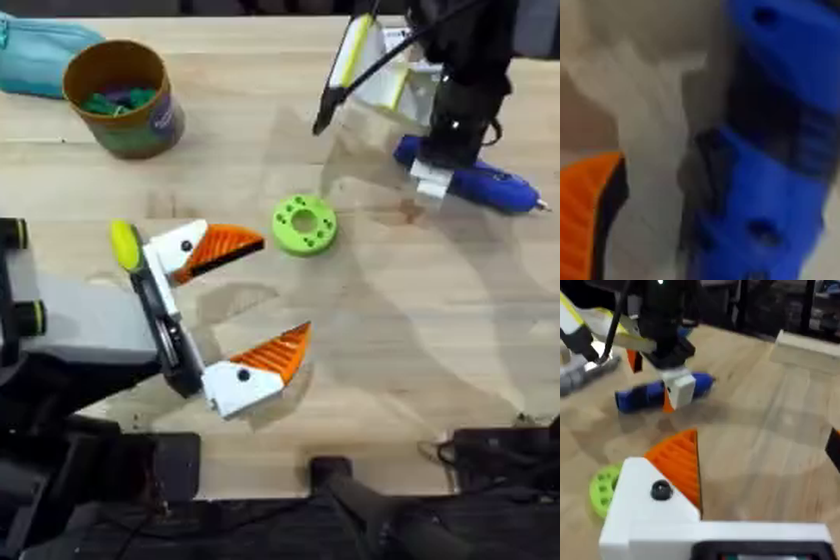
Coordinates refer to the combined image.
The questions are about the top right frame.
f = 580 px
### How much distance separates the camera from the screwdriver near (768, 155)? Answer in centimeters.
17.5 cm

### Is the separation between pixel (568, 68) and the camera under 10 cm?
no

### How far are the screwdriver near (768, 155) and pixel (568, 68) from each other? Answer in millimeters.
76 mm

